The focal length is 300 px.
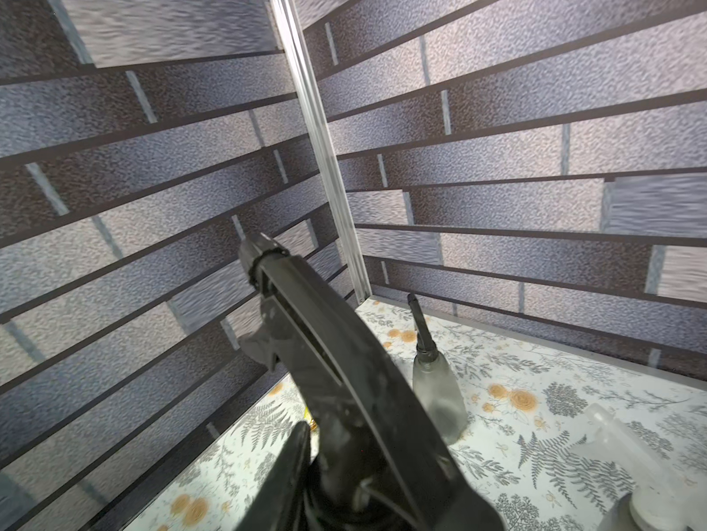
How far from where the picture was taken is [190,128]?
54.7 cm

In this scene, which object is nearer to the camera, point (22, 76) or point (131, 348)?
point (22, 76)

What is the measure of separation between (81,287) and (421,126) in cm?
63.8

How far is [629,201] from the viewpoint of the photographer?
435mm

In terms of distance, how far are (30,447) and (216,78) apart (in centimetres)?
63.6

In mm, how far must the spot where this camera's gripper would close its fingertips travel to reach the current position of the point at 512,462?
452

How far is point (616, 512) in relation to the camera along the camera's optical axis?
0.256m

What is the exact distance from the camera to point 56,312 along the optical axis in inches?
17.56

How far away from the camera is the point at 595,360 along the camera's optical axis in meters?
0.521

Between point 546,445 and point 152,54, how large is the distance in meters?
0.838

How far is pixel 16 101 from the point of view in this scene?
1.296 feet

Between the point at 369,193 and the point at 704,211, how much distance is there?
1.857ft

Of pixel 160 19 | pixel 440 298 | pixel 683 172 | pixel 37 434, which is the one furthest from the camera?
pixel 440 298

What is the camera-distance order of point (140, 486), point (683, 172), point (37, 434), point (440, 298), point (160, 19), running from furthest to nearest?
point (440, 298), point (140, 486), point (160, 19), point (37, 434), point (683, 172)

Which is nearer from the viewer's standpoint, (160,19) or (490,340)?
(160,19)

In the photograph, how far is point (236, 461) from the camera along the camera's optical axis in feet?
1.777

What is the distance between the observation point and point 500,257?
0.602 metres

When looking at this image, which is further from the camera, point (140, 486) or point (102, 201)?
point (140, 486)

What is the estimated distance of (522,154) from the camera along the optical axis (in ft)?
1.631

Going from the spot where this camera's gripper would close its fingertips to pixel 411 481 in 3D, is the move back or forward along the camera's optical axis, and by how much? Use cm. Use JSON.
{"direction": "back", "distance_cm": 4.0}

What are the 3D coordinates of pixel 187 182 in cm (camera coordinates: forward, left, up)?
(55.2, 30.7, 14.3)

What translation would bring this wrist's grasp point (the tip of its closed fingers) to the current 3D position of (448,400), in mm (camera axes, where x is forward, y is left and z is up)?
(348, -142, -137)

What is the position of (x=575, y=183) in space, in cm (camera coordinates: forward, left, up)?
(46.8, -35.2, 12.1)

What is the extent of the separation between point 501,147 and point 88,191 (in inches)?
26.32

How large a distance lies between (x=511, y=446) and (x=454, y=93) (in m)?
0.543

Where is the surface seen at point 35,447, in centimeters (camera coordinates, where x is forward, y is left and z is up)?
(44.6, 47.8, -25.4)

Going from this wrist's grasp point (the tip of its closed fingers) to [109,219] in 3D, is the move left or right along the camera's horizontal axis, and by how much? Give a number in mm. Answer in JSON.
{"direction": "left", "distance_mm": 392}
